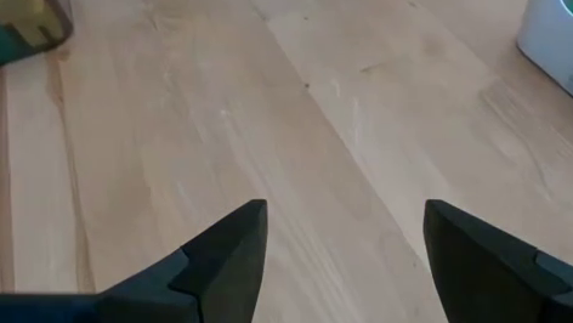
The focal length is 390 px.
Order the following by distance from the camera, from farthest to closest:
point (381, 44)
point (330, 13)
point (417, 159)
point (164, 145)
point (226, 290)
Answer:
point (330, 13) → point (381, 44) → point (164, 145) → point (417, 159) → point (226, 290)

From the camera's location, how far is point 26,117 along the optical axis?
339mm

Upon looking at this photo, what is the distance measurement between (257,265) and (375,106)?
0.762 feet

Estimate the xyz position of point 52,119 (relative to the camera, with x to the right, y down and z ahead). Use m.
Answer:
(-0.193, -0.035, 0.333)

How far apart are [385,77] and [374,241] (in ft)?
0.459

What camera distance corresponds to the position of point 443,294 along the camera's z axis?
0.092 m

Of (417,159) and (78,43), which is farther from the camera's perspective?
(78,43)

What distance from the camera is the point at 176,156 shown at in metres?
0.299

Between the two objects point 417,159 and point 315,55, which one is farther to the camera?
point 315,55

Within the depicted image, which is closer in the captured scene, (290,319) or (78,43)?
(290,319)

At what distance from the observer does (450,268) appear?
3.41 inches

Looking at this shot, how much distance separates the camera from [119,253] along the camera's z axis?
0.865 feet

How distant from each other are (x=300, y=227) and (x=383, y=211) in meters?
0.055

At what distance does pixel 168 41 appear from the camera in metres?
0.370

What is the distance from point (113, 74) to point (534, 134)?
347 mm

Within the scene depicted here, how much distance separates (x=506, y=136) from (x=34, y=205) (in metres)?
0.342

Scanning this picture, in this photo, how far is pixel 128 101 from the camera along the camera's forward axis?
1.098ft

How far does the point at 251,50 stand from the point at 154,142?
11.8cm

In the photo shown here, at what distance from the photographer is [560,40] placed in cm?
27.1

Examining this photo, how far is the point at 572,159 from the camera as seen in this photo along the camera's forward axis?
259 mm

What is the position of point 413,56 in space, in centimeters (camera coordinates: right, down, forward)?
(10.8, -8.9, 32.5)

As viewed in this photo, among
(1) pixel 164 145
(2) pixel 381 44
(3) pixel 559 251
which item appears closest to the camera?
(3) pixel 559 251

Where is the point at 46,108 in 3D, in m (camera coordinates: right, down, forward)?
(-0.203, -0.045, 0.341)
